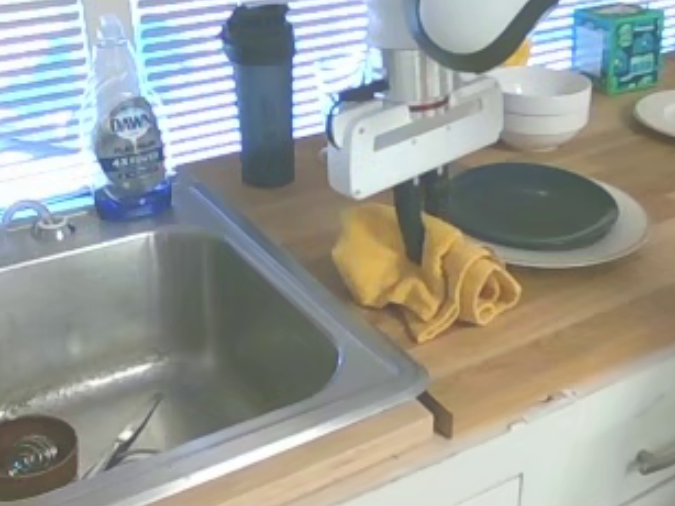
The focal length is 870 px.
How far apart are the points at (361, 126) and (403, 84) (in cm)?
5.4
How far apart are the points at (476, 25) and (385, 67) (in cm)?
15.1
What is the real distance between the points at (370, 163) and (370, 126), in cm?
3.5
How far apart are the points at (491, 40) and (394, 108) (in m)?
0.161
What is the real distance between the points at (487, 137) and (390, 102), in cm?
13.8
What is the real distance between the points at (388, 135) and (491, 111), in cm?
13.3
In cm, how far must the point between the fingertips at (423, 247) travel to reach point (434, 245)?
1.3
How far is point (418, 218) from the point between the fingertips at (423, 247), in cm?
4.4
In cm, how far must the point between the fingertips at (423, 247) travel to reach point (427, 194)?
6.1
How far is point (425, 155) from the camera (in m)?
0.824
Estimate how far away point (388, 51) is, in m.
0.766
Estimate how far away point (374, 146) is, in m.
0.783
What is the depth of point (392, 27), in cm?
75.9
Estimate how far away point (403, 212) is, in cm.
86.0
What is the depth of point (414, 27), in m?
0.666
